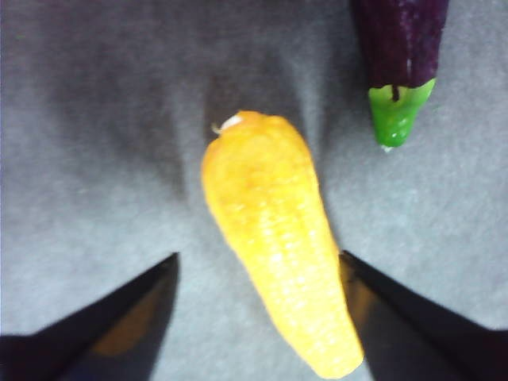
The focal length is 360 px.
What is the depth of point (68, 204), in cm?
14.8
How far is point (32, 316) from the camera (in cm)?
15.8
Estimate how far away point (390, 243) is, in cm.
18.9
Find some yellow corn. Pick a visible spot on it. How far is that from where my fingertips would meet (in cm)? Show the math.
Where the fingertips would meet: pixel (259, 263), depth: about 13.3 cm
Yellow corn: pixel (259, 180), depth: about 12.0 cm
Forward = object depth - fingertip depth = 12.0 - 13.3 = -1.3 cm
Right of the fingertips: about 0.0 cm
Down from the fingertips: about -3.0 cm
Distance = sqrt(forward^2 + right^2 + down^2) = sqrt((-1.3)^2 + 0.0^2 + (-3.0)^2) = 3.3 cm
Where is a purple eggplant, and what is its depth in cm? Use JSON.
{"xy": [399, 31], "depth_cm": 13.0}
